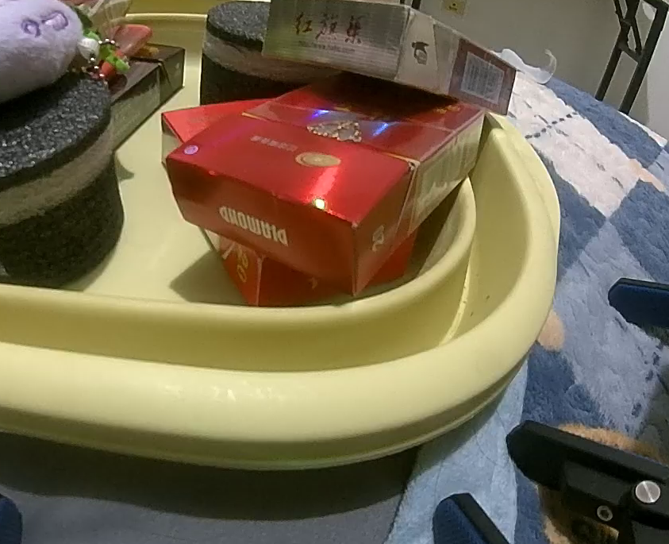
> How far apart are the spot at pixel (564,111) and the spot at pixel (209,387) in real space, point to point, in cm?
37.6 cm
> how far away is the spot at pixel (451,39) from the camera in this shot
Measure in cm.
13.7 cm
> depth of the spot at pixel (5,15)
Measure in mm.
91 mm
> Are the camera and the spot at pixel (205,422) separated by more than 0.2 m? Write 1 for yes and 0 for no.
0
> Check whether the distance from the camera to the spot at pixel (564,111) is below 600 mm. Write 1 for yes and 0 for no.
1
